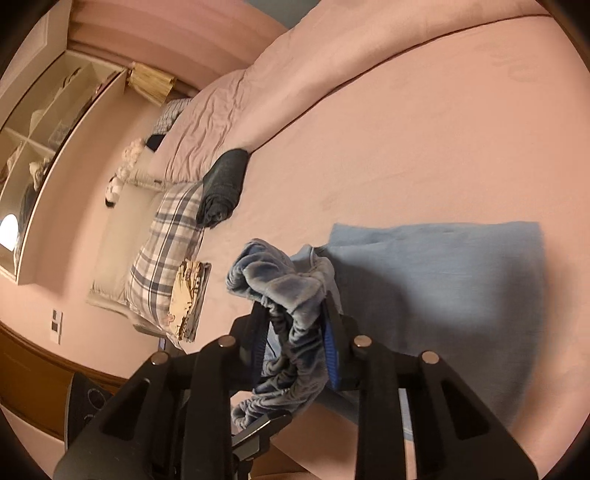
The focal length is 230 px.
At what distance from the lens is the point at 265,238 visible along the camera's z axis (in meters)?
0.398

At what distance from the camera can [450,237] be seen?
0.519ft

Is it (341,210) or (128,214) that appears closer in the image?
(341,210)

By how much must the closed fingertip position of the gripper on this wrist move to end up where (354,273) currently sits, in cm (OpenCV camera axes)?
(5.5, -0.4, 8.2)

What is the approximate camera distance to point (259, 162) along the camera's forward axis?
52.3 centimetres

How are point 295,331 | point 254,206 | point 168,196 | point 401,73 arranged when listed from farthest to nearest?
point 168,196
point 254,206
point 401,73
point 295,331

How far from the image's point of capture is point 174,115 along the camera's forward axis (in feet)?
3.394

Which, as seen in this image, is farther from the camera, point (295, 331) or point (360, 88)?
point (360, 88)

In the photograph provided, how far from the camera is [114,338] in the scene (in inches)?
39.36

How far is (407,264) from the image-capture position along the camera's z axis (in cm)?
17.9

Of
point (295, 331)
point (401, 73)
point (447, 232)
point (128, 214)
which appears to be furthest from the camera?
point (128, 214)

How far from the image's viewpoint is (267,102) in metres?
0.451

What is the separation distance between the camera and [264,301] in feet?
0.352

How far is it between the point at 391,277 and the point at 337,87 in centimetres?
37.1

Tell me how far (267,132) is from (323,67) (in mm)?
218

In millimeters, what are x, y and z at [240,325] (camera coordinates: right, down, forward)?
(-24, 36, 89)

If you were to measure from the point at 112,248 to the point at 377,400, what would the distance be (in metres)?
1.441

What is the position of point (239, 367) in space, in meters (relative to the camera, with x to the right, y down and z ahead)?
(-0.020, 0.045, 0.069)

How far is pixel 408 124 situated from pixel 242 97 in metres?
0.851

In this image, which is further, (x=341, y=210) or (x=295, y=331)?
(x=341, y=210)

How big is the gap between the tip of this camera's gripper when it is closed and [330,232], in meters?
0.162

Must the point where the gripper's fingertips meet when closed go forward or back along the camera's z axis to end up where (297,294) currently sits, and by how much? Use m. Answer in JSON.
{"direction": "back", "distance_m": 0.026}

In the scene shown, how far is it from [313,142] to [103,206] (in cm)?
139.7

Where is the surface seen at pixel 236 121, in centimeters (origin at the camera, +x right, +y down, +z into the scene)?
(-21.4, -42.0, 70.5)

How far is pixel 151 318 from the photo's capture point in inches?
28.71

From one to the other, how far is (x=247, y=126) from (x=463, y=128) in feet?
1.648

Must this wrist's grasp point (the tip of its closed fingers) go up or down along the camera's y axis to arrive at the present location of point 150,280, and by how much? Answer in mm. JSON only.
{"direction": "down", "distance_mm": 113}
